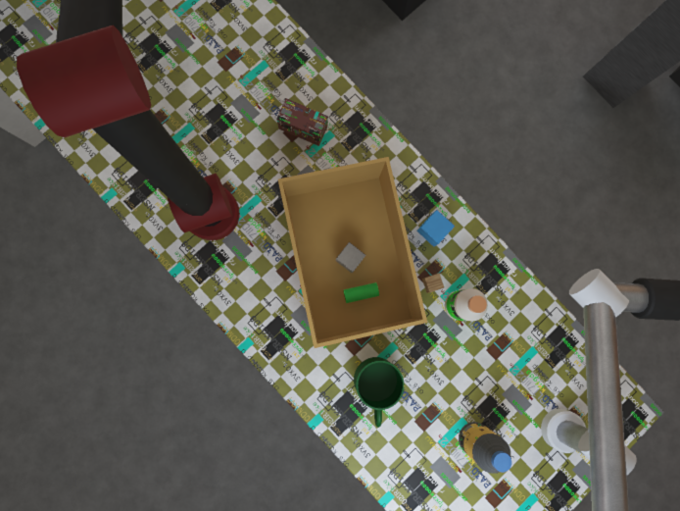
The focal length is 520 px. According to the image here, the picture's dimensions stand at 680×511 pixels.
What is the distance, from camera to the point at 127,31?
3.459 ft

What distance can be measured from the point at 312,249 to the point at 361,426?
13.83 inches

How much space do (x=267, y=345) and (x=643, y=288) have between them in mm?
654

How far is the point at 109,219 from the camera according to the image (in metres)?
1.95

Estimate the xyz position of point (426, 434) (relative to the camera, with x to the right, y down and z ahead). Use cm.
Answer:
(16.7, 34.3, 98.5)

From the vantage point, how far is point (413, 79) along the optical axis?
6.715 feet

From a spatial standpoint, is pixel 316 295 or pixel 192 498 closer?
pixel 316 295

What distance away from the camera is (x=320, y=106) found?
3.444ft

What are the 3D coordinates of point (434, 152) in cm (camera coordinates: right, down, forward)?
(37.1, -40.3, 201.7)

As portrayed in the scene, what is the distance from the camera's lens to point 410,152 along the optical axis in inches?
41.15

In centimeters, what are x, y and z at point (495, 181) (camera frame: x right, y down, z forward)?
(61.0, -28.8, 201.2)

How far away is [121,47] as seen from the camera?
0.50m

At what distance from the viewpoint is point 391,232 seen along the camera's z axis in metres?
1.02

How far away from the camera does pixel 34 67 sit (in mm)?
470

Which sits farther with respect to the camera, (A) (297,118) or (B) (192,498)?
(B) (192,498)

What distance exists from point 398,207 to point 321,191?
0.19 metres

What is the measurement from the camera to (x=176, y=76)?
1.05m

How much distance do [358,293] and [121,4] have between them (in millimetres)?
595

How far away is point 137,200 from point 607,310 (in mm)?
857

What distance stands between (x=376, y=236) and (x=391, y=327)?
21.0 centimetres
